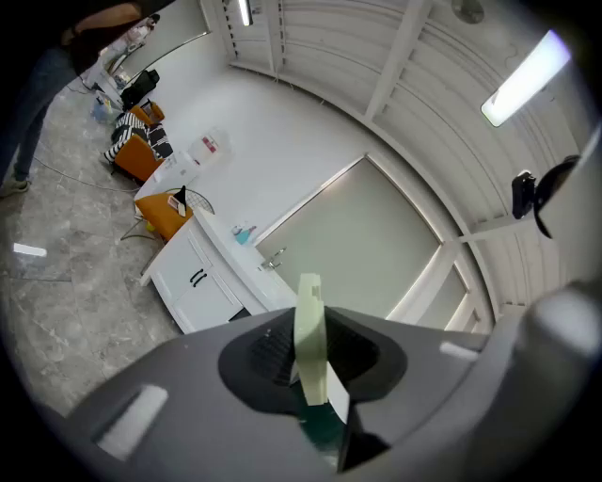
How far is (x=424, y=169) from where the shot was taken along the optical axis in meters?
1.167

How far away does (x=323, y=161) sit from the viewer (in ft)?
4.513

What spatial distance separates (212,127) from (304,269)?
185.0 cm

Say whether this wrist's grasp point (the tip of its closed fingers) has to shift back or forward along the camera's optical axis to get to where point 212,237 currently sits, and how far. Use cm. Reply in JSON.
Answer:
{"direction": "forward", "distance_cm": 60.8}

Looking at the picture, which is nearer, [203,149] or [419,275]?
[203,149]

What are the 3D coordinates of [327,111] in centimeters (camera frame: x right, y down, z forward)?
(34.0, -174.6, 152.0)

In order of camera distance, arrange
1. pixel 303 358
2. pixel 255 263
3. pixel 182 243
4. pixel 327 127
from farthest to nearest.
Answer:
1. pixel 327 127
2. pixel 255 263
3. pixel 182 243
4. pixel 303 358

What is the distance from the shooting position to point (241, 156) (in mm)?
1367

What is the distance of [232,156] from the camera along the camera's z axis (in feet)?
4.485

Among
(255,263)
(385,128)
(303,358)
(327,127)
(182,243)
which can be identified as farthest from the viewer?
(327,127)

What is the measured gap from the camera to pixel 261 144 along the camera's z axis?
1400 millimetres

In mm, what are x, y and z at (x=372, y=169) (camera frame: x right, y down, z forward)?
(858, -869, 1552)

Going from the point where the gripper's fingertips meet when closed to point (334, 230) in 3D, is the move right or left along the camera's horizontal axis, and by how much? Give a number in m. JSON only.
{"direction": "right", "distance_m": 0.316}

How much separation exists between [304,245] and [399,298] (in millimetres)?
1219

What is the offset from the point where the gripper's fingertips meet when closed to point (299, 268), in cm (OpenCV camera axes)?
(-3.9, 22.9, 125.0)

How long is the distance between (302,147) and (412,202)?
146.3 centimetres

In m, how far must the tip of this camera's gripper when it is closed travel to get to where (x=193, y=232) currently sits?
0.940

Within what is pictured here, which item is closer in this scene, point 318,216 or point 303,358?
point 303,358

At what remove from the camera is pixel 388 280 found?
136.2cm

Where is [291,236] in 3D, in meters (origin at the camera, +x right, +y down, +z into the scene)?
(-0.116, -0.031, 1.404)

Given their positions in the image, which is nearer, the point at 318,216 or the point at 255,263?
the point at 255,263

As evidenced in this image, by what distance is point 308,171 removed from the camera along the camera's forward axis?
4.424 ft

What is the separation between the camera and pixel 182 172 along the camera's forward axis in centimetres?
114.5

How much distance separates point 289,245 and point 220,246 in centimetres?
74.8

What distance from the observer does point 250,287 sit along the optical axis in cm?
70.4

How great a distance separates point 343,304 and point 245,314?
3.235 feet

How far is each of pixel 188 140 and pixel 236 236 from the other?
1.733m
